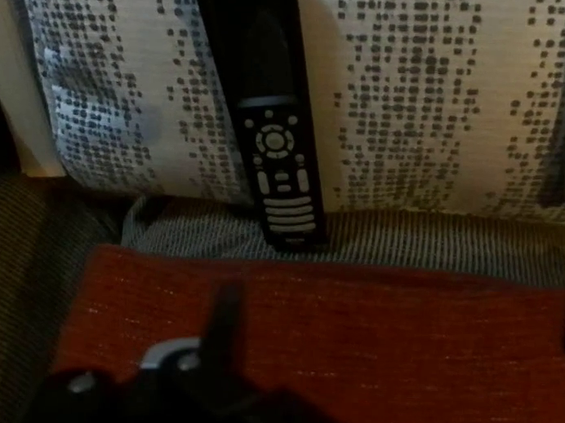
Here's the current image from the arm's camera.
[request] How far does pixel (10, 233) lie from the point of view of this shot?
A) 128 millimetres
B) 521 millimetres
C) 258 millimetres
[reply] B) 521 millimetres
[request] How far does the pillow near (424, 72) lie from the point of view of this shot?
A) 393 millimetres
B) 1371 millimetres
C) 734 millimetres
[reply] A) 393 millimetres
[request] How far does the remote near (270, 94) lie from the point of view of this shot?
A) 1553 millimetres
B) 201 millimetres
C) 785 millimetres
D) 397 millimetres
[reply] D) 397 millimetres
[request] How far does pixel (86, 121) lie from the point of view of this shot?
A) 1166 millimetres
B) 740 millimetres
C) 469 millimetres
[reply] C) 469 millimetres
